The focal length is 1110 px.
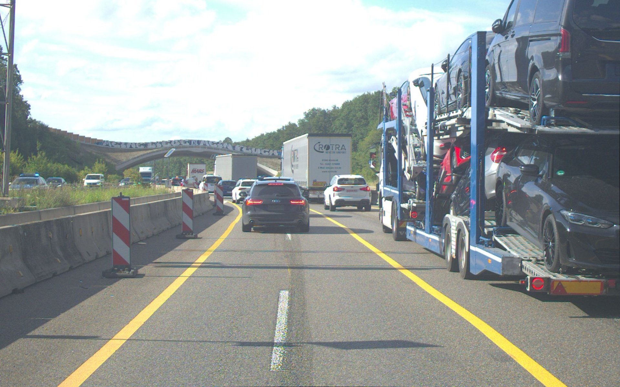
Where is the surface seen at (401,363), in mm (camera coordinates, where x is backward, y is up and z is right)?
(-8948, -1402, 760)

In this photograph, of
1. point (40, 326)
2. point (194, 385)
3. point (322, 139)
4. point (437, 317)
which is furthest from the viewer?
point (322, 139)

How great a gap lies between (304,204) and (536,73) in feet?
48.8

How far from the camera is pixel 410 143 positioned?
2490cm

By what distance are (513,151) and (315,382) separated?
9051mm

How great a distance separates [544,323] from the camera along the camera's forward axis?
1144 cm

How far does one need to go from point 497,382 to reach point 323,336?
261 cm

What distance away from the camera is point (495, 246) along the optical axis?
1465 centimetres

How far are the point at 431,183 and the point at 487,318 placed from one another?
12.4 metres

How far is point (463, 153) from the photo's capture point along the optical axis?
20.0 m

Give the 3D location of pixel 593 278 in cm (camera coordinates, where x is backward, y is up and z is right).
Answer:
(-1183, -94, 305)

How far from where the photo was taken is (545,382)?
8.19 meters

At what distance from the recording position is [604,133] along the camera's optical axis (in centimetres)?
1205

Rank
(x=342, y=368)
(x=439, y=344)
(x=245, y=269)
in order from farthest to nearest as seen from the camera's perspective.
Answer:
(x=245, y=269) > (x=439, y=344) > (x=342, y=368)

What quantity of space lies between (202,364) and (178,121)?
8399 mm

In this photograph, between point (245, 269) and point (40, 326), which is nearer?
point (40, 326)

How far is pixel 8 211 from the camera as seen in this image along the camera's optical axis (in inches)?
808

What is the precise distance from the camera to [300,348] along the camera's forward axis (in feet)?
32.6

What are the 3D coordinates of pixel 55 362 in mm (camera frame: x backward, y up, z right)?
(-8991, -1395, -2054)

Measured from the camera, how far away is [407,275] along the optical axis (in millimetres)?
17017

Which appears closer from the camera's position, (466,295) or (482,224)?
(466,295)

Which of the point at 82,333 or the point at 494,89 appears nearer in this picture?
the point at 82,333

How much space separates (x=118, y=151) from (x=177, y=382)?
904cm
